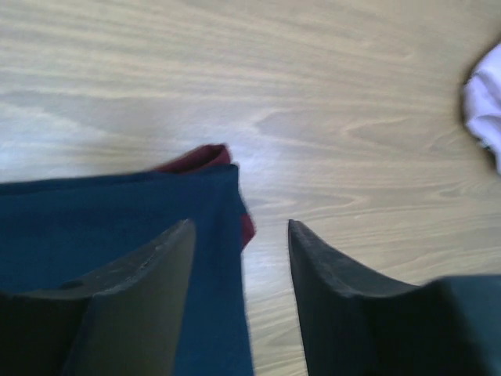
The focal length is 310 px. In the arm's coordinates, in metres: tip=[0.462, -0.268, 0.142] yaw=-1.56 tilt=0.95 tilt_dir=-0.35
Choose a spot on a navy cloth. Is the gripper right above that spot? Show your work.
Navy cloth: pixel (65, 227)
Going straight down, the gripper lands at: (184, 209)
Error right in the picture ≈ -0.086 m
Error up in the picture ≈ -0.010 m
Picture right, in the arm's axes = (cos(yaw), sin(yaw)) = (cos(-1.56), sin(-1.56)) = (0.011, -1.000)
Picture up, in the arm's axes = (-sin(yaw), cos(yaw)) = (1.000, 0.011)
Move = error right * picture right + error up * picture up = -0.086 * (0.011, -1.000) + (-0.010) * (1.000, 0.011) = (-0.011, 0.086) m
Goal = tip + move = (0.462, -0.268) + (-0.011, 0.086) = (0.451, -0.182) m
Length of the move = sqrt((-0.011)^2 + 0.086^2) = 0.087 m
Lined up (within 0.02 m)? 0.087 >= 0.02, so no
